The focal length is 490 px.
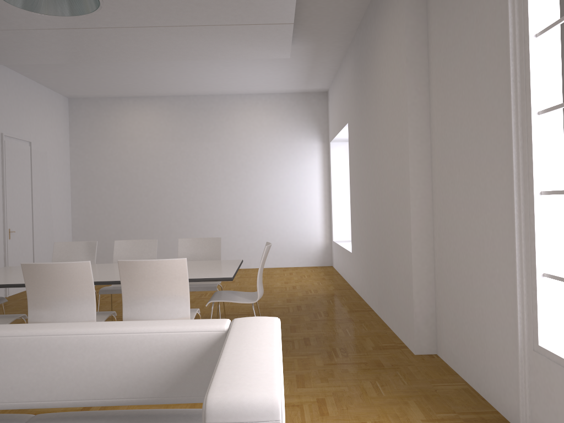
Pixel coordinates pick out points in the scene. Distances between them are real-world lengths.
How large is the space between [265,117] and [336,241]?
2.85 m

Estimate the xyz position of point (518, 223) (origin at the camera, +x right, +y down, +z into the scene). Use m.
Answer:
(1.25, 0.12, 2.58)

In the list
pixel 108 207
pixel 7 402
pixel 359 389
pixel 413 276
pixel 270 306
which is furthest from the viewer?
pixel 108 207

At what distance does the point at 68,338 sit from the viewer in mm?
1720

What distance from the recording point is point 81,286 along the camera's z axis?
3392mm

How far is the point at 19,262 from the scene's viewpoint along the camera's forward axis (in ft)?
25.2

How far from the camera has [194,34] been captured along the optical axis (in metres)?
5.81

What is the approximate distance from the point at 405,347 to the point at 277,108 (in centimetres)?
649

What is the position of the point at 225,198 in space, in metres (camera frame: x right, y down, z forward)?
(-1.13, -0.05, 9.78)

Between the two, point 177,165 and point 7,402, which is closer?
point 7,402

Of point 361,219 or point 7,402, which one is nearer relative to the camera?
point 7,402

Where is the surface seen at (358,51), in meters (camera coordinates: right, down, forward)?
(0.98, -1.92, 6.25)

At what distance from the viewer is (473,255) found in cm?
322

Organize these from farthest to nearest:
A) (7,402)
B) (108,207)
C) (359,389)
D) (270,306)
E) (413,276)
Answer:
(108,207) > (270,306) > (413,276) > (359,389) > (7,402)

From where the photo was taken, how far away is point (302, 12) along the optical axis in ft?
18.7

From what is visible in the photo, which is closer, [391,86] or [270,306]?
[391,86]

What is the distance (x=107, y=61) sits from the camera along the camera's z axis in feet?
22.3

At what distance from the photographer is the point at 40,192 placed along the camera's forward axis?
8.48m

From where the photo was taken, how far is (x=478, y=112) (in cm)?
309

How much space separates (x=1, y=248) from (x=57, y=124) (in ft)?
9.61

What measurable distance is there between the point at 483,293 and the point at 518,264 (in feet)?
1.86

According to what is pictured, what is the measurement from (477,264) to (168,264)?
2.05 metres

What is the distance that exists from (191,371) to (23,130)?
7596mm
